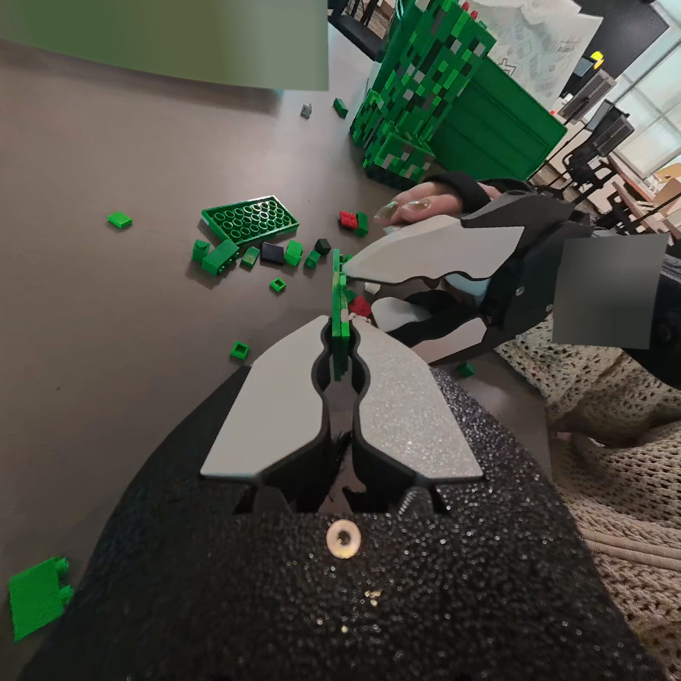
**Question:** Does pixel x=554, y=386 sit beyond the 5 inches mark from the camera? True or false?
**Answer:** True.

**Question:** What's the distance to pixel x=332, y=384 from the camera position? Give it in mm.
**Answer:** The estimated depth of pixel x=332, y=384 from the camera is 178 millimetres.

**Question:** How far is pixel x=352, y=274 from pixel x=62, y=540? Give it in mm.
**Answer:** In the real scene, pixel x=352, y=274 and pixel x=62, y=540 are separated by 143 millimetres, point to point.

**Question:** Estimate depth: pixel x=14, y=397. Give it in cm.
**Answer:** The z-distance from the camera to pixel x=14, y=397 is 10.8 centimetres.

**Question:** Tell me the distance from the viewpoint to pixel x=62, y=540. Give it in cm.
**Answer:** The range from the camera to pixel x=62, y=540 is 9.7 centimetres.

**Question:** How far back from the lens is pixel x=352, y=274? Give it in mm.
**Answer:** Pixel x=352, y=274 sits 129 millimetres from the camera.

